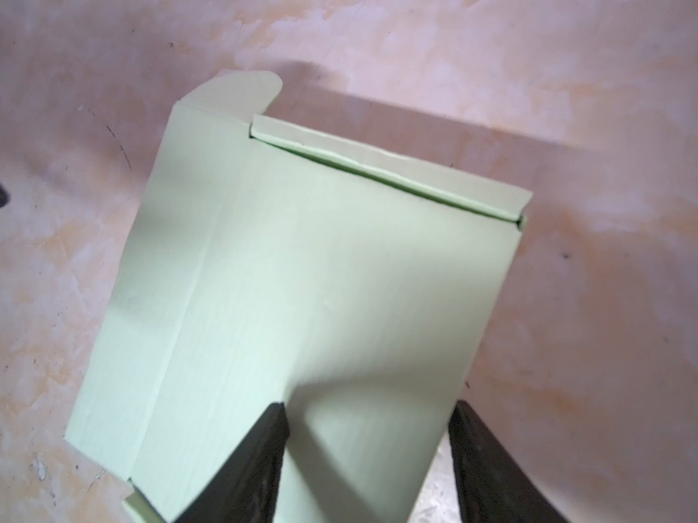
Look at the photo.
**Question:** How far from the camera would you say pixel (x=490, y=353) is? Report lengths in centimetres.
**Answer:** Approx. 11.2 cm

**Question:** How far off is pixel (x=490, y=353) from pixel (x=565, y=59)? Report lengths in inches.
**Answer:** Approx. 4.4 in

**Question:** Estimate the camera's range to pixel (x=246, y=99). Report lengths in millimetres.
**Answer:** Approx. 124 mm

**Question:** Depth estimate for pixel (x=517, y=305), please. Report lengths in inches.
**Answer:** Approx. 4.3 in

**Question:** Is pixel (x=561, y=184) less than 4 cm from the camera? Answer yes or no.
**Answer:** No

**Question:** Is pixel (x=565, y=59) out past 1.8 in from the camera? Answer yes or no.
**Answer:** Yes

